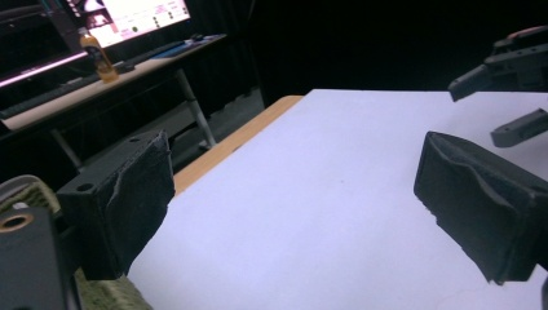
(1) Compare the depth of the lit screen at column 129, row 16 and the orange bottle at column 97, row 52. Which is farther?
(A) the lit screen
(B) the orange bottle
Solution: A
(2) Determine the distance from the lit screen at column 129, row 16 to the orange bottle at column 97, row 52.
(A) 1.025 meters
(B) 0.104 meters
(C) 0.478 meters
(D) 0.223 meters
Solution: C
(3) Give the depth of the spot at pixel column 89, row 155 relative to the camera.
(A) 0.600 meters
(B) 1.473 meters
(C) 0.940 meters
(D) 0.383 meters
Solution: B
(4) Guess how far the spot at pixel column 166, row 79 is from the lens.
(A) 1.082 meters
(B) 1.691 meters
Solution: B
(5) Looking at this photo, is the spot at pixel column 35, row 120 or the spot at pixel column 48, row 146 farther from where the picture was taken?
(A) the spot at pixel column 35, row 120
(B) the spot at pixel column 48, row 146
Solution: B
